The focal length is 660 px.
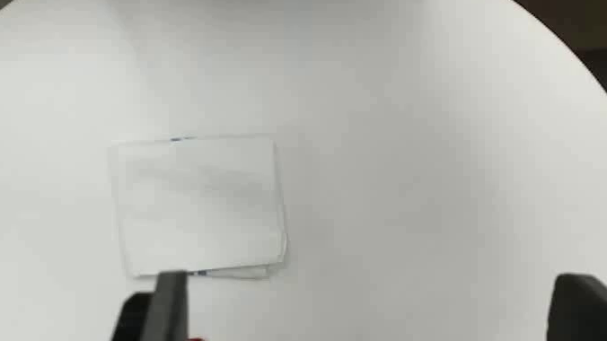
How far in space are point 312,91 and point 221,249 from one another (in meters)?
0.185

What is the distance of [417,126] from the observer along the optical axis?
667mm

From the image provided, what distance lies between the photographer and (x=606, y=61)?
1342 mm

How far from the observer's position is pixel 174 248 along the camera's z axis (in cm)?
66.9

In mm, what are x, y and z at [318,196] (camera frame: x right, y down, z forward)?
(14, 27, 673)

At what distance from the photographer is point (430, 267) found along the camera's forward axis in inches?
27.05

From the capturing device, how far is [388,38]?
0.656m

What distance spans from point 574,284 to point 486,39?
21.13 inches

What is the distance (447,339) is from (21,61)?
0.523m

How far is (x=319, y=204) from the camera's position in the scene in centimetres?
67.5

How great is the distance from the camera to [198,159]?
2.165 ft

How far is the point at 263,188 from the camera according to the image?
66.4cm

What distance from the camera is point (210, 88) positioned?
0.657 metres

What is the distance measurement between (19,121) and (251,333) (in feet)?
1.075

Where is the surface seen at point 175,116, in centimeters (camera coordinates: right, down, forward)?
(-12.9, -5.4, 66.0)

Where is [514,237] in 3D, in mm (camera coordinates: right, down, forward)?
(211, 69, 685)

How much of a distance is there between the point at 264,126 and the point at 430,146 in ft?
0.542

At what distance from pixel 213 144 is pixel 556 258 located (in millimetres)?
366
